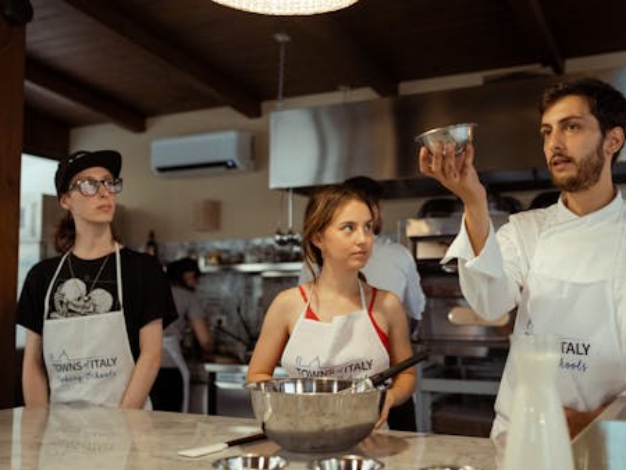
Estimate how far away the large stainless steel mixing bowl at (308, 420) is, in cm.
111.8
